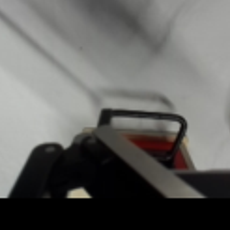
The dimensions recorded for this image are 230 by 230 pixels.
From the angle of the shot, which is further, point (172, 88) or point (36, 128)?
point (36, 128)

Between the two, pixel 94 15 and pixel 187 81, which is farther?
pixel 187 81

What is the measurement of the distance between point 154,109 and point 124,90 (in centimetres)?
5.1

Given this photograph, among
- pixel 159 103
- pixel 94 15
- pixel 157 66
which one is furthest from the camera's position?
pixel 159 103

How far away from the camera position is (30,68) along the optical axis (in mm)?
284

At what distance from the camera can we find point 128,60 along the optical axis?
0.916 ft

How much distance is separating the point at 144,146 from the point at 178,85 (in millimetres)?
96

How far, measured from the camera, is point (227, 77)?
290 millimetres

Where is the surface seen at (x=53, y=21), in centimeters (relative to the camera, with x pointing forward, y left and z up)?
(25.6, 7.2, 10.9)

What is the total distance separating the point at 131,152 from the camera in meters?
0.095

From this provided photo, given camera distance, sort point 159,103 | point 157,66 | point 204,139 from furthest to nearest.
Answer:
point 204,139 → point 159,103 → point 157,66

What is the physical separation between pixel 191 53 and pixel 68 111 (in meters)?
0.181

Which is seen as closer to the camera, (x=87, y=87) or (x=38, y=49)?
(x=38, y=49)

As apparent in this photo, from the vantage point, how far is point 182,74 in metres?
0.288

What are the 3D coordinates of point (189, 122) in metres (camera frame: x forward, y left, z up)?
(0.324, -0.108, -0.011)

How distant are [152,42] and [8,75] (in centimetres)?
18.6

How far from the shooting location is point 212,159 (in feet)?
1.172

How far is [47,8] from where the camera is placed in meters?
0.249

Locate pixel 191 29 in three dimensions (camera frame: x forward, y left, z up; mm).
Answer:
(259, -93, 104)

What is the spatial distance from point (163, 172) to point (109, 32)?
0.217 m

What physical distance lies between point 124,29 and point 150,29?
3.2cm

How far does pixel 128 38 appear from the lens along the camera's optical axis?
265 mm

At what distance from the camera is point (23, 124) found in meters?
0.325
